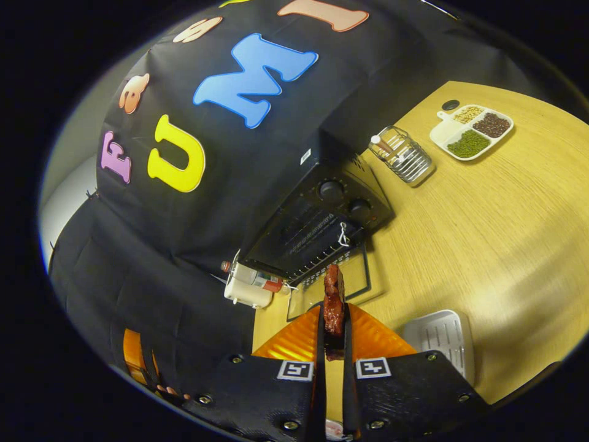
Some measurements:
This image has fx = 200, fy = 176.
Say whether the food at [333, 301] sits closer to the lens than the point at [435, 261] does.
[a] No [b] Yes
b
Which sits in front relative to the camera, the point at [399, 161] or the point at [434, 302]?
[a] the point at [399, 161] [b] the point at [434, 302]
b
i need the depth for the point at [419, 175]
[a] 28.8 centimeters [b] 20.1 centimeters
a
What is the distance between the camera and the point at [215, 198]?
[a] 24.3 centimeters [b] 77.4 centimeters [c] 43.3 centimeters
b
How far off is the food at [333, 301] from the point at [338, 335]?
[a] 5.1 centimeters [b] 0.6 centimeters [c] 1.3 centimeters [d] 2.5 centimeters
d
